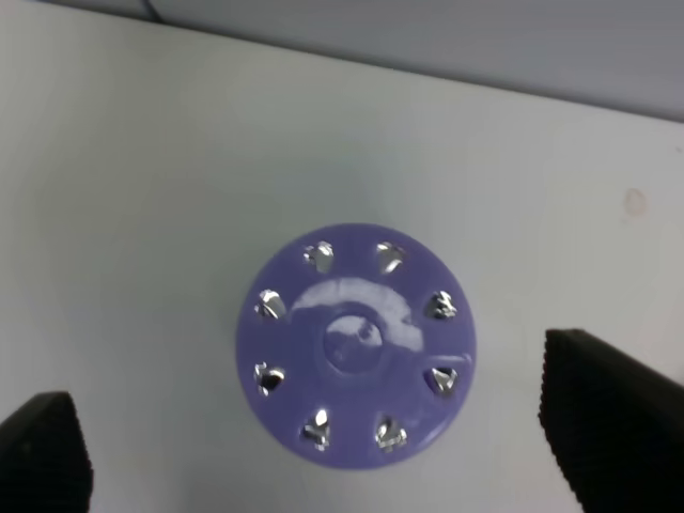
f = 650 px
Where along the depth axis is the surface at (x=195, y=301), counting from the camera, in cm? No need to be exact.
27 centimeters.
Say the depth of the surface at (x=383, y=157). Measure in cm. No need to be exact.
28 centimeters.
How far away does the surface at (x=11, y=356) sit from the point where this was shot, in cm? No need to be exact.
27 centimeters.
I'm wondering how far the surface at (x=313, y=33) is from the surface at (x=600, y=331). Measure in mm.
166 millimeters.
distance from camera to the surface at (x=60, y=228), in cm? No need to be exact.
28 centimeters.
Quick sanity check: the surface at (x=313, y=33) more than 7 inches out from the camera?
Yep.
